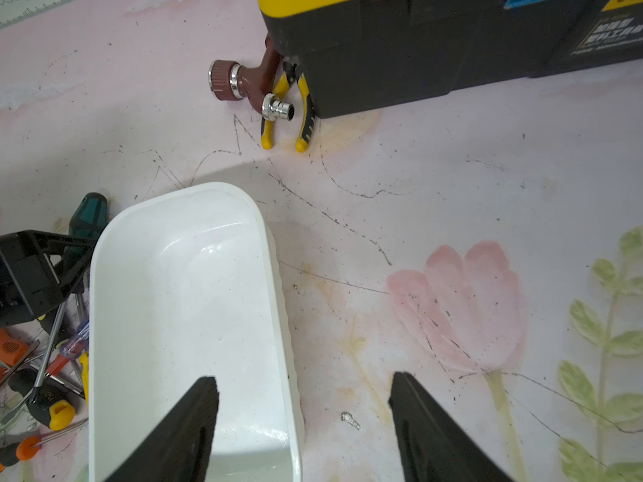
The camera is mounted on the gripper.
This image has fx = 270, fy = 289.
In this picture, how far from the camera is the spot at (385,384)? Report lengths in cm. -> 24
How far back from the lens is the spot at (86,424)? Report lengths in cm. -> 27
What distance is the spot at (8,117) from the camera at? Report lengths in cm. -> 37
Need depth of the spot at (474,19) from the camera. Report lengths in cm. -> 19
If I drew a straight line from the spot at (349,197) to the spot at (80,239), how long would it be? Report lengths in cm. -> 28
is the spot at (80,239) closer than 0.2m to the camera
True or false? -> False
